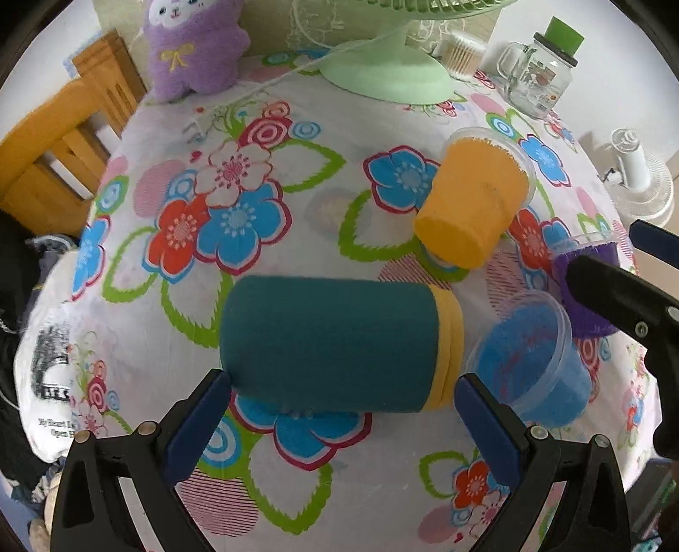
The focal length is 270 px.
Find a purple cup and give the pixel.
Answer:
[586,320]

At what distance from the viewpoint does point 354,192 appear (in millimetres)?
199

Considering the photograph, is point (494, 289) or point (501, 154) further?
point (494, 289)

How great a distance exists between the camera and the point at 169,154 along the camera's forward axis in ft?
0.690

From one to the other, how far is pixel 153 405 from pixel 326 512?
138mm

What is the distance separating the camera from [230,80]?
0.806 ft

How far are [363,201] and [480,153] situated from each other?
0.093 metres

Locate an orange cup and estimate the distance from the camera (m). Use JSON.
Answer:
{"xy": [473, 200], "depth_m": 0.139}

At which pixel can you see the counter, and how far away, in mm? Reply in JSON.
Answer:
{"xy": [295, 174], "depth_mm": 203}

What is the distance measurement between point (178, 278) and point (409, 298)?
15.7cm

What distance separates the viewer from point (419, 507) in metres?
0.123

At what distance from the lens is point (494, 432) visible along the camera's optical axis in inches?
2.69

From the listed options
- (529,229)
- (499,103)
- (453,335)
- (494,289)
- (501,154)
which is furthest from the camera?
(499,103)

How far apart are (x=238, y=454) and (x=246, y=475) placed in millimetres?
16

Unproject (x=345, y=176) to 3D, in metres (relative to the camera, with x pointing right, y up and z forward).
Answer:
(0.004, 0.080, 0.205)

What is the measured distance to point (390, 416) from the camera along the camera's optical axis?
0.481 feet

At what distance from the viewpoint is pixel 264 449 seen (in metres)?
0.135

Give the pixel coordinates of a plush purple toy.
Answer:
(195,39)

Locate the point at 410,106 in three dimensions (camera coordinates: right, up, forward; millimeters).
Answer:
(78, 190, 248)

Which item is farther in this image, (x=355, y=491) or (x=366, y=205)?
(x=366, y=205)

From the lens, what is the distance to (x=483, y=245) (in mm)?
140

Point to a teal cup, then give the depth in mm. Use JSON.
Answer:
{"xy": [329, 343], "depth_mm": 109}
